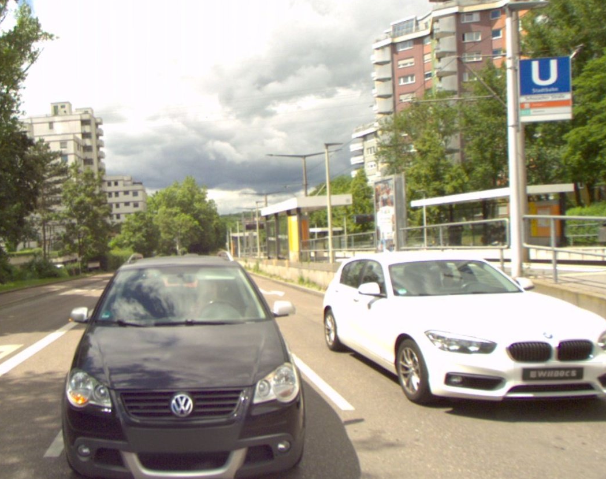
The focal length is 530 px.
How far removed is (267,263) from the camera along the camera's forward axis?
32.7 meters

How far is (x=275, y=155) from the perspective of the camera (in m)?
46.5

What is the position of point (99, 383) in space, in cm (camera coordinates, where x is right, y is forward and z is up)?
(-130, 309, -91)

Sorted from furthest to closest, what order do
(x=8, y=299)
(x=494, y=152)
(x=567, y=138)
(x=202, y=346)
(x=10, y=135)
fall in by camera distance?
(x=494, y=152), (x=567, y=138), (x=10, y=135), (x=8, y=299), (x=202, y=346)

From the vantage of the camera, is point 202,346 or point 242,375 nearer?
point 242,375

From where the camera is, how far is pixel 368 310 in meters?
6.50

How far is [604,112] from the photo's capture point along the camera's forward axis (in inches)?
1833

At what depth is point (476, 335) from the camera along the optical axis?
17.4 ft

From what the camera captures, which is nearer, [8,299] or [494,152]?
[8,299]

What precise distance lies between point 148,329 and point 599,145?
1851 inches

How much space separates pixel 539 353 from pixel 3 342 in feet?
28.7

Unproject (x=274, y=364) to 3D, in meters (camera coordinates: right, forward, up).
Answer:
(-0.24, 3.59, -0.85)

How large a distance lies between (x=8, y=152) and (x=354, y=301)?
1127 inches

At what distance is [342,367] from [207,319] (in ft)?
10.5

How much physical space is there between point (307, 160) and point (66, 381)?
147 feet

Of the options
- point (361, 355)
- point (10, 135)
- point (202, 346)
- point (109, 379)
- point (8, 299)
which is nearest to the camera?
point (109, 379)

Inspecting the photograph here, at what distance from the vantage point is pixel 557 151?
155ft

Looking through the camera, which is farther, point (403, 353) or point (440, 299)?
point (440, 299)

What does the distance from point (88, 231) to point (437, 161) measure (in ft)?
113

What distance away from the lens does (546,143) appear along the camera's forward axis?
50232 mm

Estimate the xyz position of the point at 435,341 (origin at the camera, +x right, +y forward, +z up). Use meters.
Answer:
(1.10, 5.23, -0.94)

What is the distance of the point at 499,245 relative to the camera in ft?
93.6

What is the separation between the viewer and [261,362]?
358 centimetres
